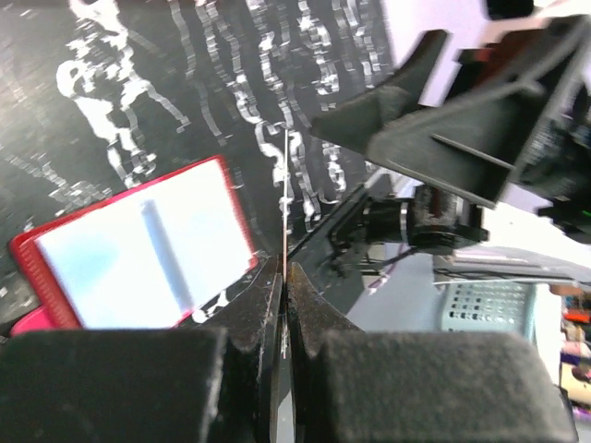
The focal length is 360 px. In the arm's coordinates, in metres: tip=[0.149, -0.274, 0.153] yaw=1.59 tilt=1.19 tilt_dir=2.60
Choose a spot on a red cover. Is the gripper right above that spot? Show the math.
Red cover: pixel (58, 309)
Spot straight below the gripper: (119, 257)
Gap right in the image ≈ -0.034 m
Gap up in the image ≈ -0.028 m
Image right, in the arm's axes = (cos(yaw), sin(yaw)) = (cos(1.59), sin(1.59)) = (-0.019, 1.000)
Image up, in the arm's axes = (-sin(yaw), cos(yaw)) = (-1.000, -0.019)
Move = gap right × image right + gap up × image up = -0.034 × (-0.019, 1.000) + (-0.028) × (-1.000, -0.019) = (0.029, -0.033) m
Goal = tip + move = (0.149, -0.274) + (0.029, -0.033) = (0.178, -0.307) m
Distance to move = √(0.029² + (-0.033)²) = 0.044 m
Lined up (within 0.02 m)? 0.044 ≥ 0.02, so no
